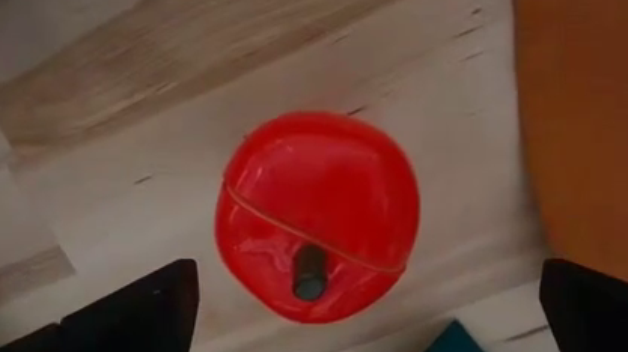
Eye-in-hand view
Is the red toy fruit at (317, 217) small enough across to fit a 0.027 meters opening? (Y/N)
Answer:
N
